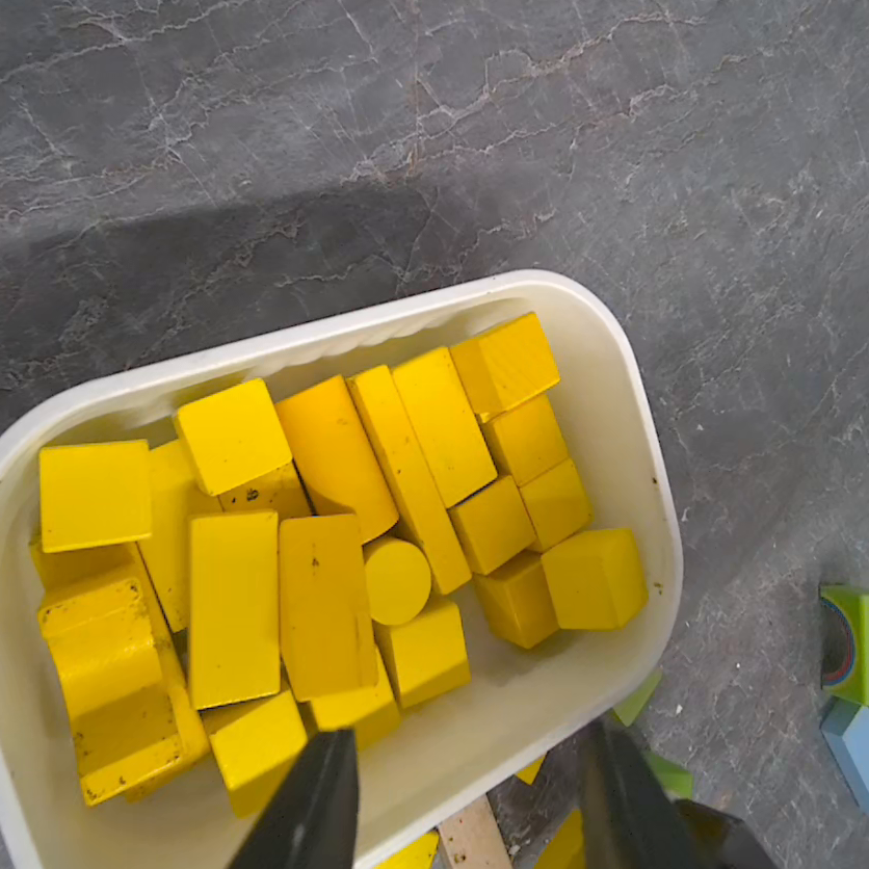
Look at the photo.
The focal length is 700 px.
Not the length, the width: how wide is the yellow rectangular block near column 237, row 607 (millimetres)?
29 millimetres
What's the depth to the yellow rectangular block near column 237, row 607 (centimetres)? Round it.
24 centimetres
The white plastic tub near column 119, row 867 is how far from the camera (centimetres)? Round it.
22 centimetres
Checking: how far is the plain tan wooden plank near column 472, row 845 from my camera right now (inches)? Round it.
12 inches
